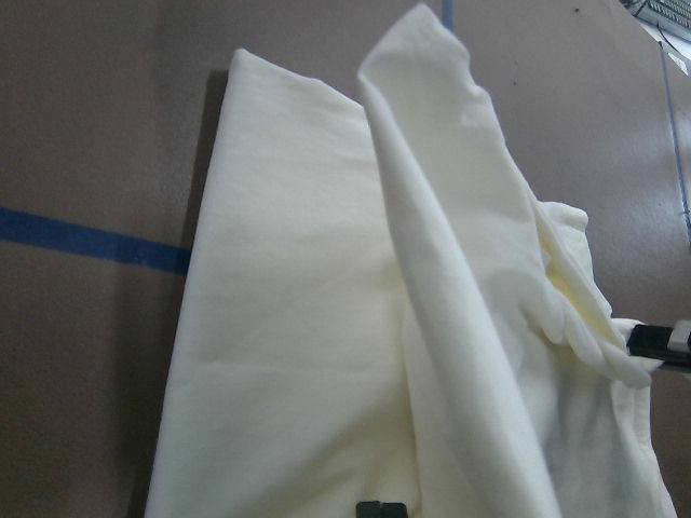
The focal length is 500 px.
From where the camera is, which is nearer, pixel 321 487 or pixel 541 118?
pixel 321 487

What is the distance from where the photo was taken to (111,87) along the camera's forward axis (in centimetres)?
18.0

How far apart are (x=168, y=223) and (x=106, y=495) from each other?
0.09 meters

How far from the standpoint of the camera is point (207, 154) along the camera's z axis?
0.649ft

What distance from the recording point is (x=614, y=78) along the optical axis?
1.633 ft

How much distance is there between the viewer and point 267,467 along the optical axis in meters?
0.18

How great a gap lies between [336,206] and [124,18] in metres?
0.11

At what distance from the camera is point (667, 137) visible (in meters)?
0.56

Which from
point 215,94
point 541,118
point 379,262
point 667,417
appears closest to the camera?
point 215,94

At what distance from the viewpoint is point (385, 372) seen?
217 mm

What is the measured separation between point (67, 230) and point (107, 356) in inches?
1.67

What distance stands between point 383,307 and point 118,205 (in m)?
0.12

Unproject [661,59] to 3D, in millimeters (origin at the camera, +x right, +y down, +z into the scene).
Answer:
(384, -247, 609)

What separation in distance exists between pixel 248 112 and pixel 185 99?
26 millimetres

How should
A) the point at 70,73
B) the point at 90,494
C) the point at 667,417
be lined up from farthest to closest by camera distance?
1. the point at 667,417
2. the point at 70,73
3. the point at 90,494

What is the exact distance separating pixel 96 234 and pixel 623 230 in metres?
0.42

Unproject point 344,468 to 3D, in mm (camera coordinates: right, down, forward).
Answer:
(0, 81, 197)

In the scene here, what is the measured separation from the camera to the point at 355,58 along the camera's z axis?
0.864ft

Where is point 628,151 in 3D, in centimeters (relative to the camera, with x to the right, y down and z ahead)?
(27.2, -10.6, 48.1)

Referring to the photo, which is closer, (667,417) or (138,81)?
(138,81)

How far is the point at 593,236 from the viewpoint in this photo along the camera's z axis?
39.7 cm

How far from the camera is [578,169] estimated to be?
405 millimetres

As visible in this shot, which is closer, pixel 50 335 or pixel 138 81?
pixel 50 335
